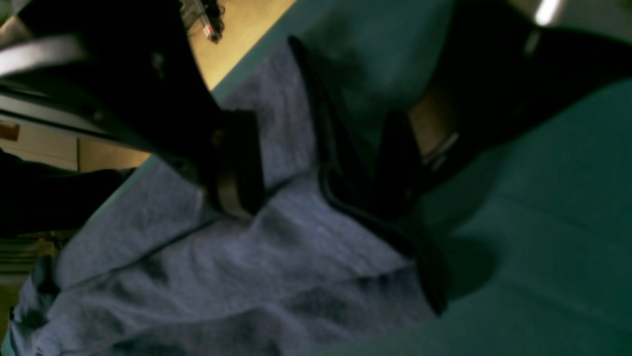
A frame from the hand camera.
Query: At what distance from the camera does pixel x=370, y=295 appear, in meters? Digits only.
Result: 0.112
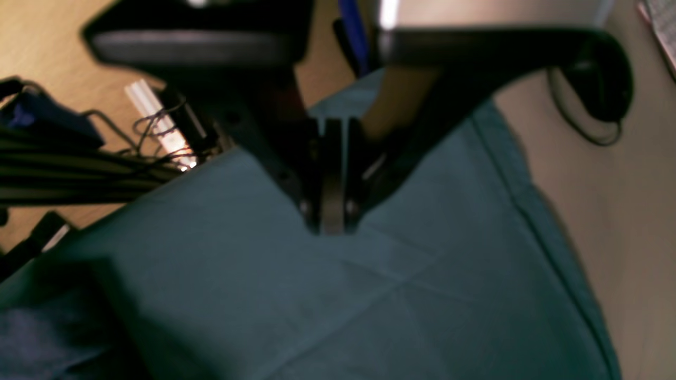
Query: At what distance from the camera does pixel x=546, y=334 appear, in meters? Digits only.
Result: 0.285
